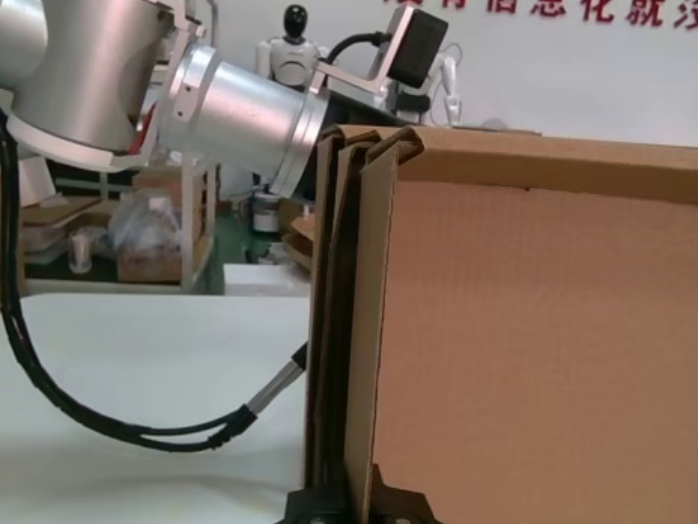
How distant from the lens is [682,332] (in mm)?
206

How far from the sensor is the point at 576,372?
19.8 cm

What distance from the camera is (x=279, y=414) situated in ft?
1.642

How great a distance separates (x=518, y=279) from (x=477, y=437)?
52mm

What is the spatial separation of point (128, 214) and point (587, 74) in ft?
11.683

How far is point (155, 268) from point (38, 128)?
1.326m

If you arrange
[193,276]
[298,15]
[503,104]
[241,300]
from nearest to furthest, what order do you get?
[241,300] < [193,276] < [298,15] < [503,104]

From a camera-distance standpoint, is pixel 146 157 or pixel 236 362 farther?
pixel 236 362

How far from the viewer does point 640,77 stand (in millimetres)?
4190

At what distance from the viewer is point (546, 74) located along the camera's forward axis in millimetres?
4141

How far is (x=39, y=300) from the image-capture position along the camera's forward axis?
2.349 ft

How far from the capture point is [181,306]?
74.1 cm

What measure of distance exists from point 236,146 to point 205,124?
0.023m

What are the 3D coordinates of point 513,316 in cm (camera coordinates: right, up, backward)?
(5.3, -1.8, -19.3)

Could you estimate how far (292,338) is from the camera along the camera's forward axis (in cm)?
66.8

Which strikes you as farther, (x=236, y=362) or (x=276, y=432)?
(x=236, y=362)

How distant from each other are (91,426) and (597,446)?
32.7 centimetres

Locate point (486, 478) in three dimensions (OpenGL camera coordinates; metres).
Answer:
(0.044, -0.070, -0.192)

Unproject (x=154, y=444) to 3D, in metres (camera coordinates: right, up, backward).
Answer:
(-0.137, -0.128, -0.403)

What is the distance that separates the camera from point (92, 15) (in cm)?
31.5

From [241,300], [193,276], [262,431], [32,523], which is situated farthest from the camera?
[193,276]

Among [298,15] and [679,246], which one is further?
[298,15]

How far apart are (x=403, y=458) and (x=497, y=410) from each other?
3.4 cm
